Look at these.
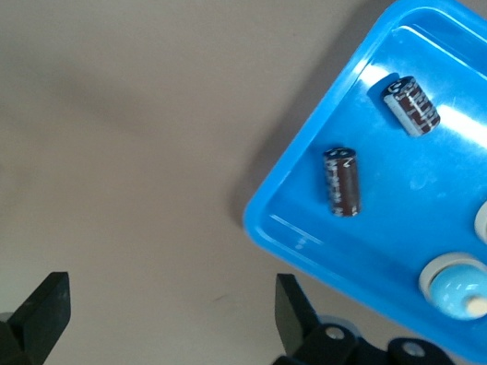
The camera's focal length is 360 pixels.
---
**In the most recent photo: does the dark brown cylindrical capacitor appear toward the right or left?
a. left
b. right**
b

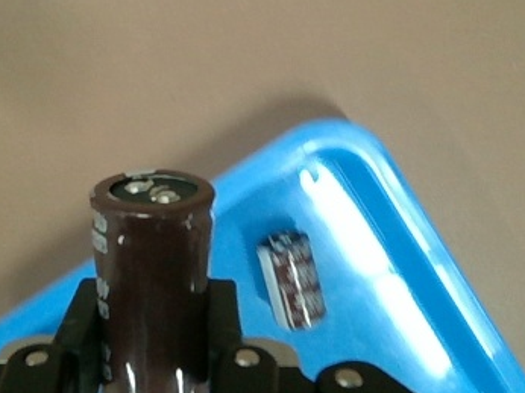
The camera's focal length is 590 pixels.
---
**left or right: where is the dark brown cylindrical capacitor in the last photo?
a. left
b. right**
a

